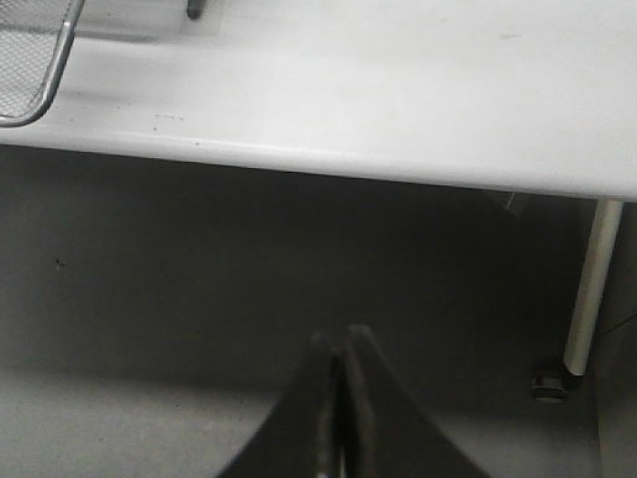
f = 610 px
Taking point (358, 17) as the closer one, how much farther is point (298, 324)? 668 mm
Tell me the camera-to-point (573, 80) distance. 448 mm
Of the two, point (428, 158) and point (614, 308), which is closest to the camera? point (428, 158)
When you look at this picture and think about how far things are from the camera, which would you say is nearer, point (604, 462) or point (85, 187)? point (604, 462)
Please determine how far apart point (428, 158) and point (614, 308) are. 635 mm
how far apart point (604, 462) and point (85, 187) 1058 mm
